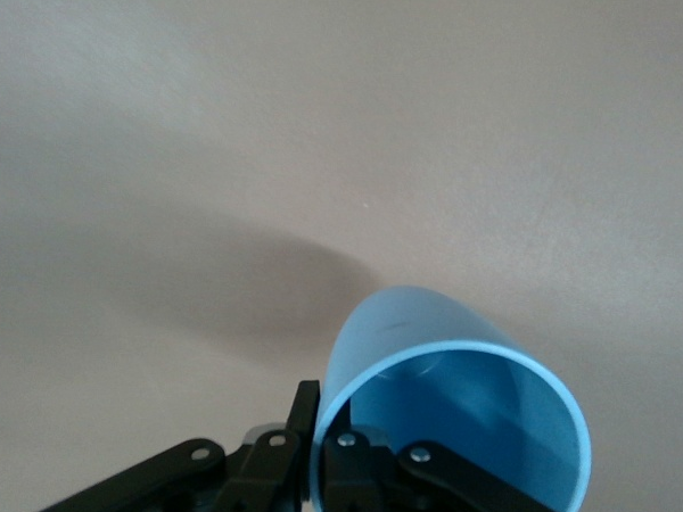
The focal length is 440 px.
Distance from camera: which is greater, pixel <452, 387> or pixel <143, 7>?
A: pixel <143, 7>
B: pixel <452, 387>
A: pixel <143, 7>
